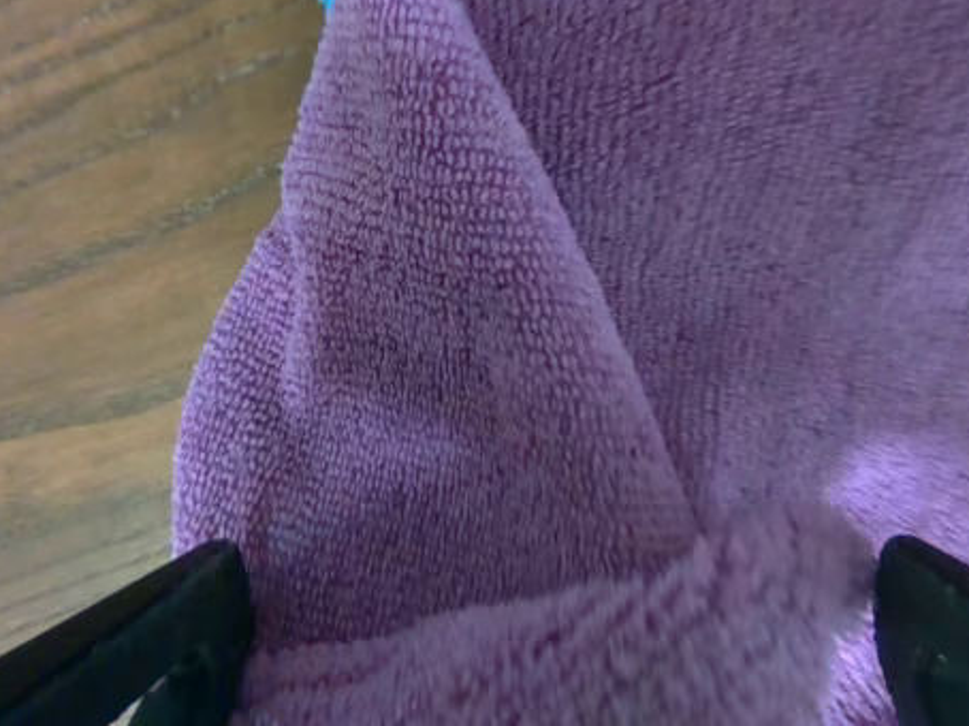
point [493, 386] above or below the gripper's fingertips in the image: above
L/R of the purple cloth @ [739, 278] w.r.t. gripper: right
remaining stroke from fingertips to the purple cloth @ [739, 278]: 3 cm
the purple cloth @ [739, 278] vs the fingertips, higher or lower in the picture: higher
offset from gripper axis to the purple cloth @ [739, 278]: right by 3 cm / up by 3 cm
